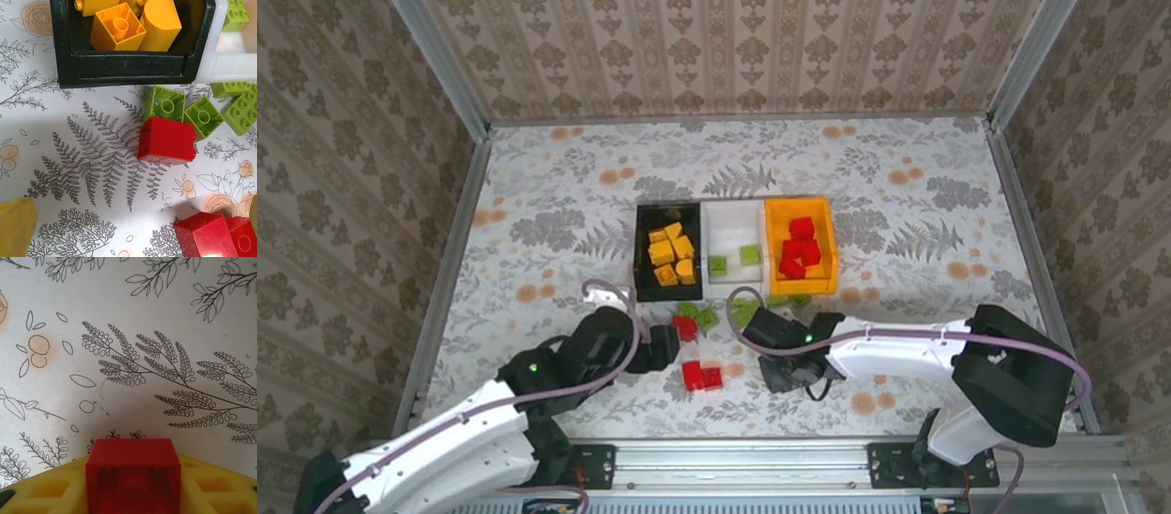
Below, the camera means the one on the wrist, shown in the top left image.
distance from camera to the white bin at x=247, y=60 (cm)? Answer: The camera is 20.7 cm from the white bin at x=247, y=60.
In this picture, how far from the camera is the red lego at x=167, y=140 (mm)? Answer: 172 mm.
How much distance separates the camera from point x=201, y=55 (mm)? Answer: Somewhere near 182 mm.
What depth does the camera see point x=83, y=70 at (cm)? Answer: It's 16.3 cm away.
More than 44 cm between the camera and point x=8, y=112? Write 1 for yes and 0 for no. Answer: 0
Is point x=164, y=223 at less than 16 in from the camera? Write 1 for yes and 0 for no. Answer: 1
